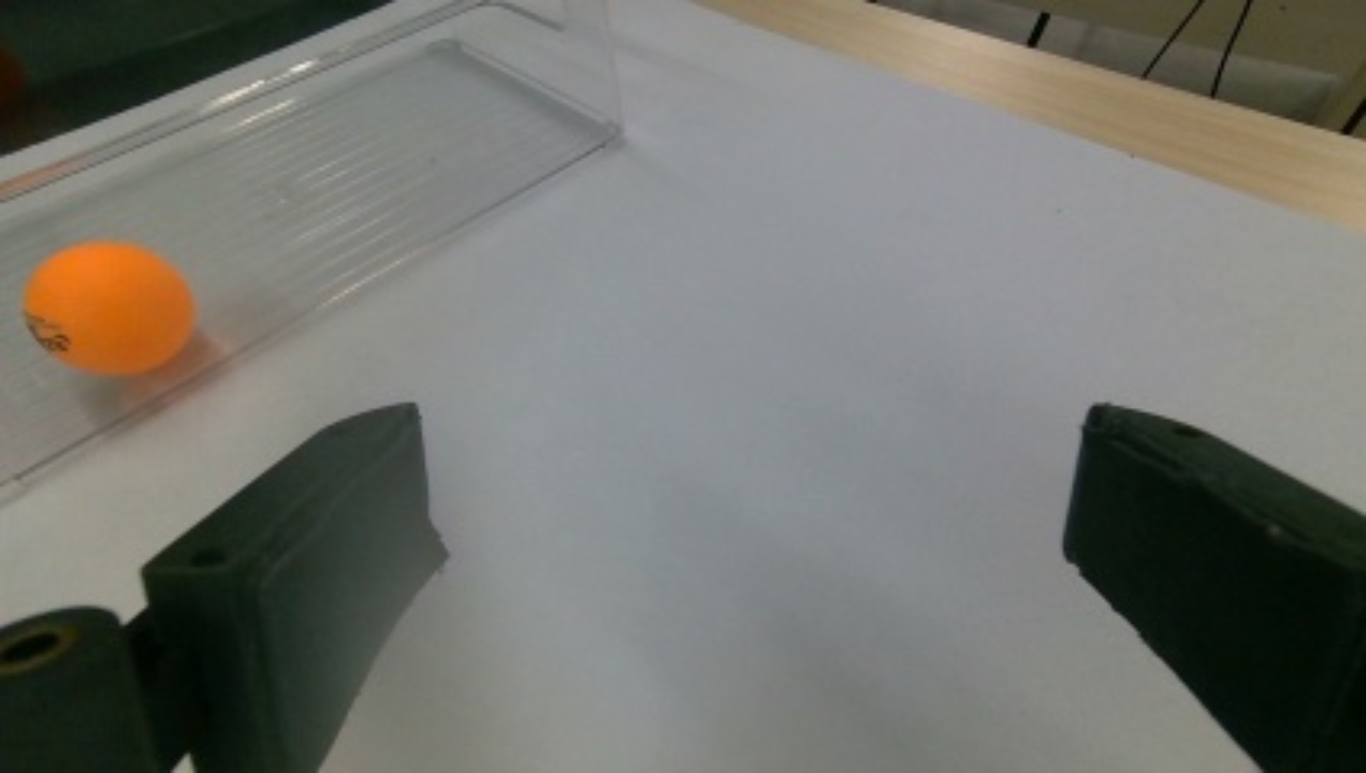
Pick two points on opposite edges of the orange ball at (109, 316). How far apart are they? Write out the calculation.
True size ≈ 3.9 cm
Opposite edges: (109, 243), (109, 375)
Apparent size = 375 − 243 = 132 px
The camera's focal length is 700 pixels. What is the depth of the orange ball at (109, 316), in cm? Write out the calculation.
Depth = focal length × true size ÷ apparent size = 700 × 3.9 ÷ 132 = 20.7 cm
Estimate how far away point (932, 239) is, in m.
0.241
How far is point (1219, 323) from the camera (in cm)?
20.6
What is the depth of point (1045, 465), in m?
0.180
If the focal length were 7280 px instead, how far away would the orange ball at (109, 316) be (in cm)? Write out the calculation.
Depth = focal length × true size ÷ apparent size = 7280 × 3.9 ÷ 132 = 215.1 cm
